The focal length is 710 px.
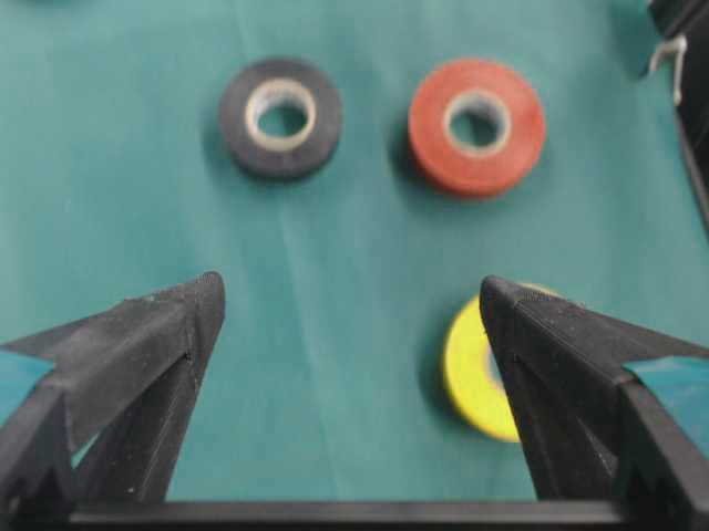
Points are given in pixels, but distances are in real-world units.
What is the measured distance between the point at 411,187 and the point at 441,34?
9.7cm

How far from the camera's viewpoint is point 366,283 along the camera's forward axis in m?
0.38

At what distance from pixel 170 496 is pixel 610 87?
334mm

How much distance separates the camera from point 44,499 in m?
0.09

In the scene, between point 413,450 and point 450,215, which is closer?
point 413,450

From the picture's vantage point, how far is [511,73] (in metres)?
0.39

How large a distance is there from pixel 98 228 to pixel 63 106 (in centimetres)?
7.5

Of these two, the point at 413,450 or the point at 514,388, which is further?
the point at 413,450

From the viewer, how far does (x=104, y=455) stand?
12.8cm

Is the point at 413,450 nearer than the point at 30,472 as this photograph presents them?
No

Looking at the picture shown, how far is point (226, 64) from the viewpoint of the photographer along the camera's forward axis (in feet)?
1.33

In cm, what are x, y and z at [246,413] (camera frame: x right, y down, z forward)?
(-5.0, 8.0, 36.5)

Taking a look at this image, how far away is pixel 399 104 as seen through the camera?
0.41 metres

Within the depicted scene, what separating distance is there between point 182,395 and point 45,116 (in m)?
0.31

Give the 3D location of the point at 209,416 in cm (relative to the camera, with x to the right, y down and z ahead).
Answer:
(-6.9, 8.1, 36.3)

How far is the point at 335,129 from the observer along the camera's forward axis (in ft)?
1.25

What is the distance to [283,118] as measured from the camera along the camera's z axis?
0.40 metres

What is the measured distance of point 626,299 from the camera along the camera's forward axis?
385 mm

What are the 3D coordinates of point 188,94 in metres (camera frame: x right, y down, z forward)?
(-0.088, -0.094, 0.402)

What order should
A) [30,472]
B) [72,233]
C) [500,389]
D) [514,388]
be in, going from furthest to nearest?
1. [72,233]
2. [500,389]
3. [514,388]
4. [30,472]

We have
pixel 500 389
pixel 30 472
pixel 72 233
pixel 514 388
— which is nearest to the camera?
pixel 30 472

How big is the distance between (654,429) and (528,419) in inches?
1.87

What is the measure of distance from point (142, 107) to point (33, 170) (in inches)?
2.71
